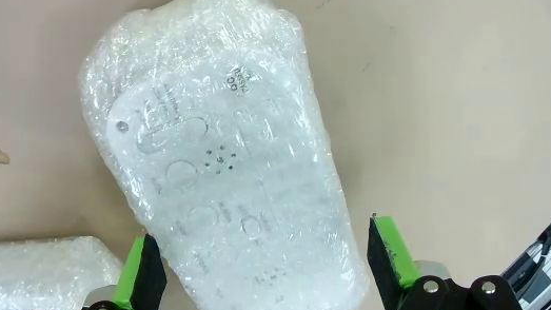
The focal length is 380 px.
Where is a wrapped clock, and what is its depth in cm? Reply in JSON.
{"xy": [225, 176], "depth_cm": 13.5}
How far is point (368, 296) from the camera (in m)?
0.246
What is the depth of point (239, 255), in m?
0.151
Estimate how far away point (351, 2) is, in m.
0.164
